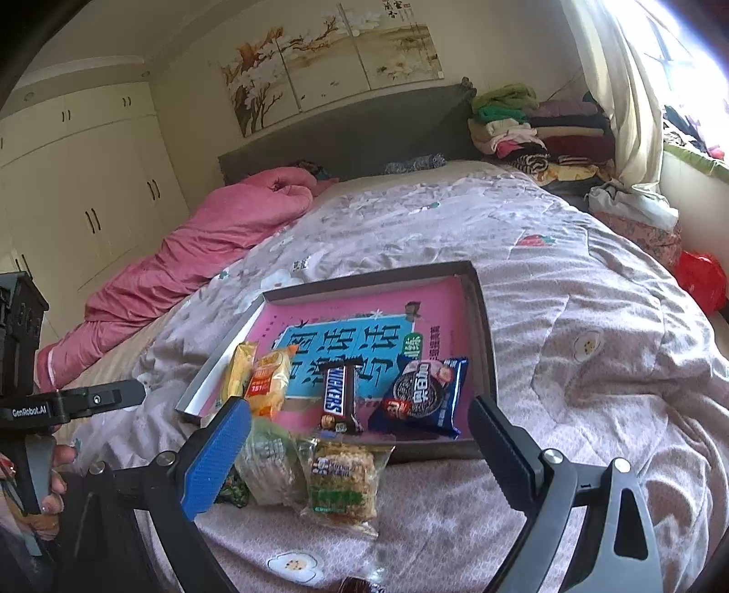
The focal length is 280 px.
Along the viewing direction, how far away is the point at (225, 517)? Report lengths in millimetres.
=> 167 mm.
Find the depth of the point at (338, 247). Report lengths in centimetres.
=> 57.7 cm.
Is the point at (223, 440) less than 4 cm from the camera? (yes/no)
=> No.
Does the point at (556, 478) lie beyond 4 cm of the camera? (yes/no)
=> Yes.
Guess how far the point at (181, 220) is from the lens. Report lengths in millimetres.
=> 2357 mm.
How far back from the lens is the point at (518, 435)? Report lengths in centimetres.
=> 7.7 cm.
